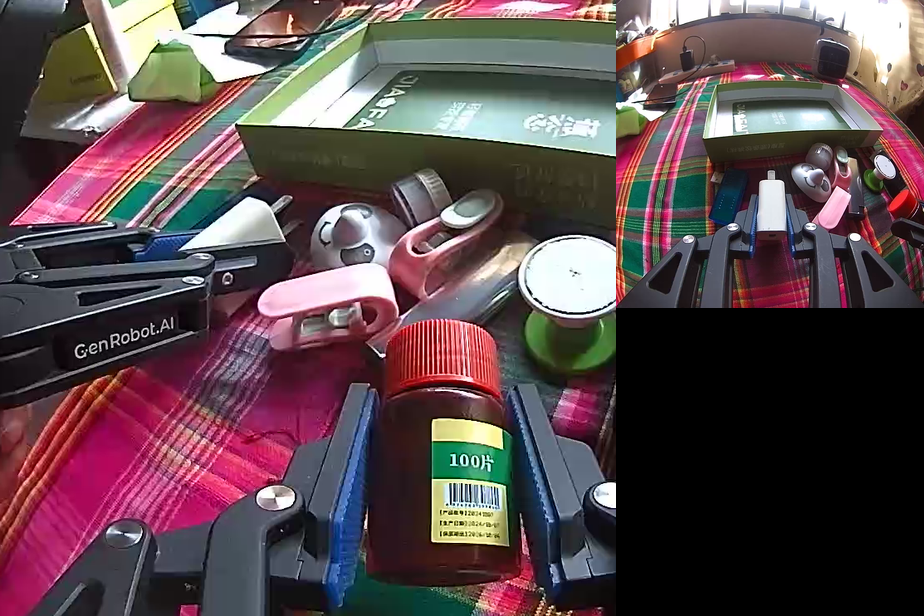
nearer of the stamp near (573,304) and the spot at (460,371) - the spot at (460,371)
the charger near (242,225) distance from viewpoint - 21.2 cm
the spot at (523,501) camera distance - 8.5 cm
camera depth of the brown bottle near (443,461) - 8.9 cm
deeper of the spot at (244,163) and the box near (481,155) - the spot at (244,163)
the spot at (114,311) camera range - 13.3 cm
